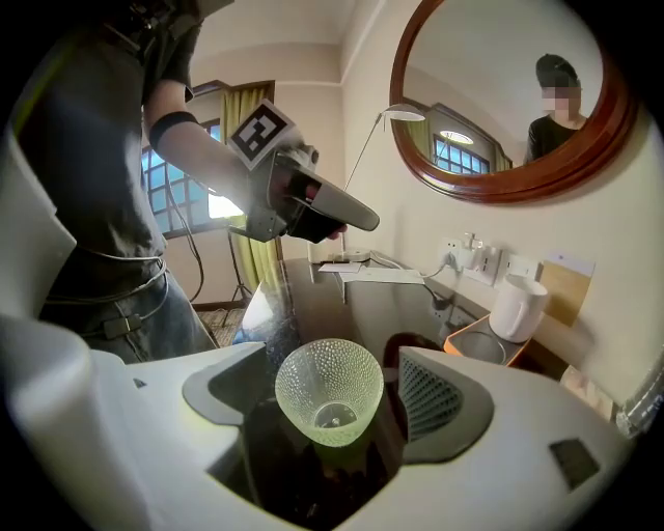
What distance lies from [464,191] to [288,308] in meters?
0.519

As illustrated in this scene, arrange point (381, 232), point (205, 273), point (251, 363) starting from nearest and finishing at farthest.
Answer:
1. point (251, 363)
2. point (381, 232)
3. point (205, 273)

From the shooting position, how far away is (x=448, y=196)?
13.80 inches

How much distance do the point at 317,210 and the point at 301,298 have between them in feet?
0.968

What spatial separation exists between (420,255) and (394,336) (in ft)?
1.261

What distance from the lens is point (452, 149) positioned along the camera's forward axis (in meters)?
0.308

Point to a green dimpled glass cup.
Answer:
[327,390]

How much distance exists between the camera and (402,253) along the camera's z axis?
0.642 meters

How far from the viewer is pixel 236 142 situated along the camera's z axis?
12.1 cm

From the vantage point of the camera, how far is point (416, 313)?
307mm

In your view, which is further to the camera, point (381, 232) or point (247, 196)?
point (381, 232)

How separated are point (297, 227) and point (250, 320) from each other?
0.803ft

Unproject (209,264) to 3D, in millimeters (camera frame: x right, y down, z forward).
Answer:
(-1377, -47, 1448)

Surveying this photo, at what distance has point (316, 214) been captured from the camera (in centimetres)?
18.7

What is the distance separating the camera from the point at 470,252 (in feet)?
0.910

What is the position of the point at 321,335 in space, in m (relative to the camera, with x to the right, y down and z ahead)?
(-0.024, 0.121, 0.271)

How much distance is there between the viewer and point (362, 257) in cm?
67.0

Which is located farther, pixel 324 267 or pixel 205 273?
pixel 205 273
